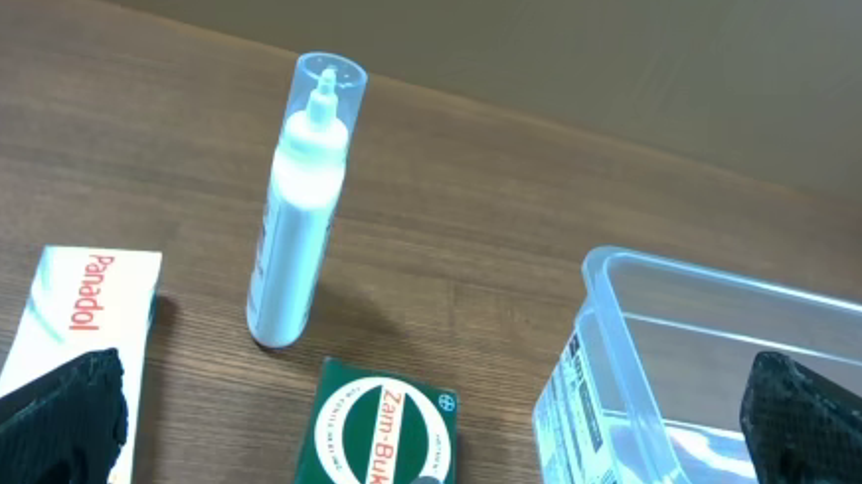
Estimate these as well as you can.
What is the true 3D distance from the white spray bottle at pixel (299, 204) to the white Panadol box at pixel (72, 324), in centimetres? 9.9 centimetres.
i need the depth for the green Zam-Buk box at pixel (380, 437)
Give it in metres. 0.253 metres.
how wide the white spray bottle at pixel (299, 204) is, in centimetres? 2.9 centimetres.
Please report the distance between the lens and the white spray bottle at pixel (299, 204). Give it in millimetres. 262 millimetres.
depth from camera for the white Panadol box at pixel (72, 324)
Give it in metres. 0.248 metres.
